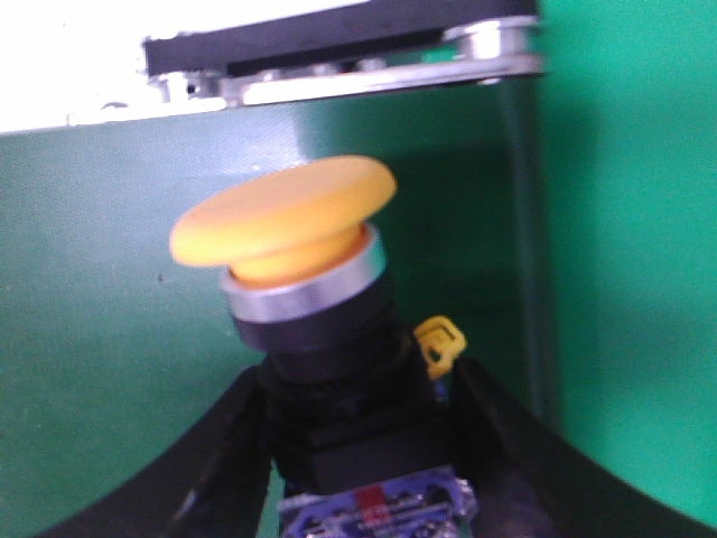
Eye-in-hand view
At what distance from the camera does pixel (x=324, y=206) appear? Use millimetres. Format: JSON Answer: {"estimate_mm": 89}
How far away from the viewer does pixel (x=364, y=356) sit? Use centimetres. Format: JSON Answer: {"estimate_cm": 9.4}
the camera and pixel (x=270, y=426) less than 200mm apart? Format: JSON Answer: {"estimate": true}
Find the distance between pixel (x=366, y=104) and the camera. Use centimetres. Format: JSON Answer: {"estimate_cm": 14.5}
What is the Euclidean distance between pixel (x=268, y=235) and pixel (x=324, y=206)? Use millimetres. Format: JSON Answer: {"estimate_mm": 10}
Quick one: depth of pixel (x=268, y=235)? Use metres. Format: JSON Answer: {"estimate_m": 0.086}
